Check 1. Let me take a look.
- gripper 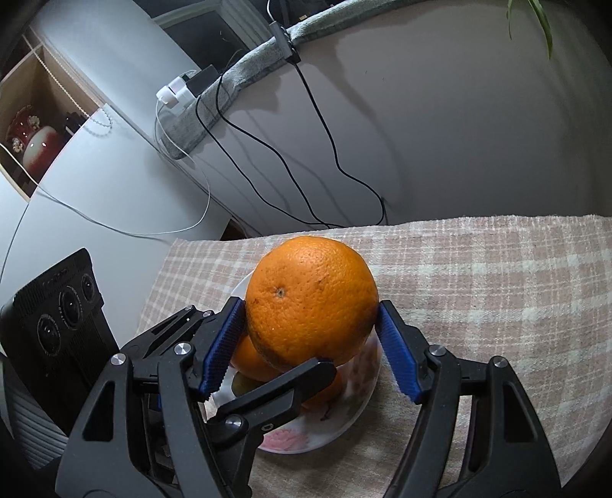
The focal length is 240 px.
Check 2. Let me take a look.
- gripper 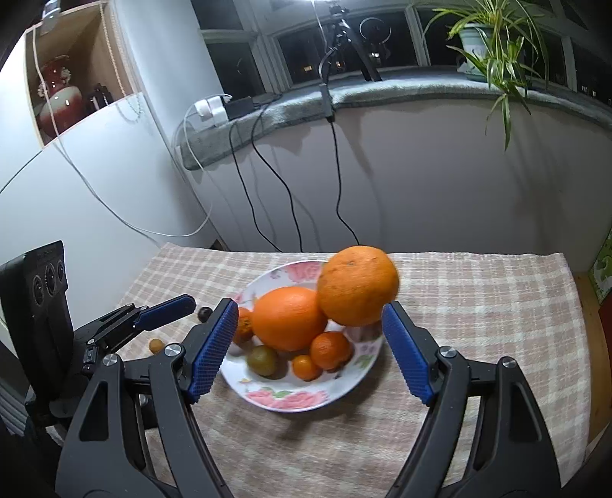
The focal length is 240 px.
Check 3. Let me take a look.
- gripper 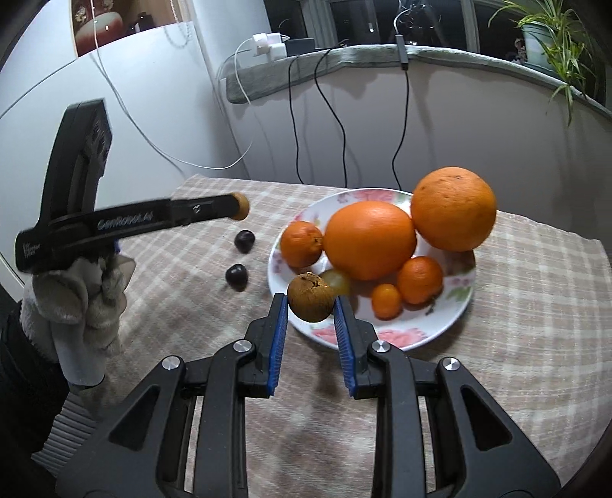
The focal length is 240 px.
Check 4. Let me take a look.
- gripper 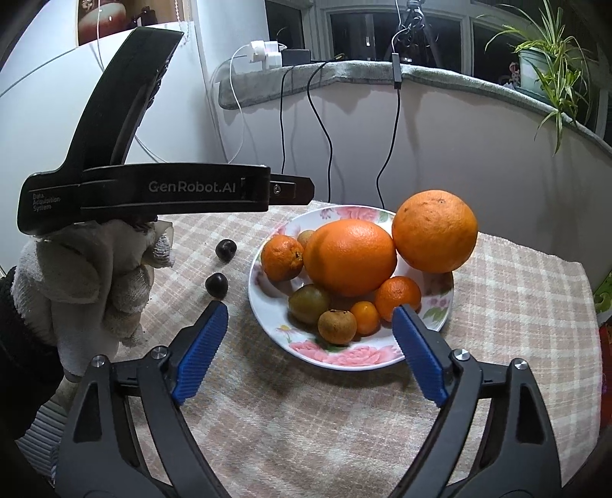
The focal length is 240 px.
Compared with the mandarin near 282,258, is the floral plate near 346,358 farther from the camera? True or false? false
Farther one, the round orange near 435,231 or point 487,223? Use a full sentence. Of the round orange near 435,231 and point 487,223, the one with the larger depth is point 487,223.
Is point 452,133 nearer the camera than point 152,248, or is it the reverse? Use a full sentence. Of point 452,133 and point 152,248, the lower depth value goes to point 152,248.
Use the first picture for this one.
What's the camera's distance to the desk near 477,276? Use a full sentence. The desk near 477,276 lies at roughly 146 mm from the camera.
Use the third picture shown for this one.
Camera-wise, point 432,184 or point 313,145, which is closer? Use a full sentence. Comparing how far point 432,184 and point 313,145 are from the camera, the nearer is point 432,184.
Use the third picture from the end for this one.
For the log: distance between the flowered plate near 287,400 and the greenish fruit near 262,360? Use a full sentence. The distance of the flowered plate near 287,400 from the greenish fruit near 262,360 is about 46 mm.
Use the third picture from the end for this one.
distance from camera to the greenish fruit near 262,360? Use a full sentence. The image puts the greenish fruit near 262,360 at a depth of 199 mm.
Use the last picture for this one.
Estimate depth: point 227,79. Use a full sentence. The estimated depth of point 227,79 from the camera is 431 mm.
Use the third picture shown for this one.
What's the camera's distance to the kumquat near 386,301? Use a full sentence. In camera coordinates, the kumquat near 386,301 has a depth of 158 mm.
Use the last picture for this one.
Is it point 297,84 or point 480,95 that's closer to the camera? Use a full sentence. Point 297,84 and point 480,95 differ in depth, and the closer of them is point 480,95.
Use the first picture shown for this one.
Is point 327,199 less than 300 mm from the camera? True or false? false
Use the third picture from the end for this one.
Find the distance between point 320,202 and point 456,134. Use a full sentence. The direct distance between point 320,202 and point 456,134 works out to 310 mm.
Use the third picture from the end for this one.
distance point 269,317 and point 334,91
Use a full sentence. The distance of point 269,317 from point 334,91 is about 351 mm.
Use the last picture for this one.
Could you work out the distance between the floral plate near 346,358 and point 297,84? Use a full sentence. The 3D distance between the floral plate near 346,358 and point 297,84 comes to 460 mm.
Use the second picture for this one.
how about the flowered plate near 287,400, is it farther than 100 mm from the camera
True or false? true
